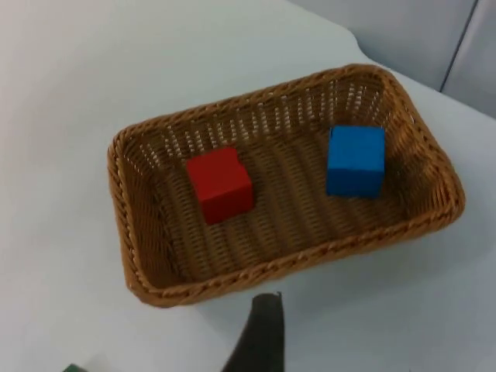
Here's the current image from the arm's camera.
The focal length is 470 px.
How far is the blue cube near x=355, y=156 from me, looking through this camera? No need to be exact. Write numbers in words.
Forty-three centimetres.

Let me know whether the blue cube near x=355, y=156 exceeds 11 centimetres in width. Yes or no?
No.

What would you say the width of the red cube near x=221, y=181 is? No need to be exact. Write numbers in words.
Five centimetres.

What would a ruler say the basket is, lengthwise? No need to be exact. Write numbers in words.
Twenty-nine centimetres.

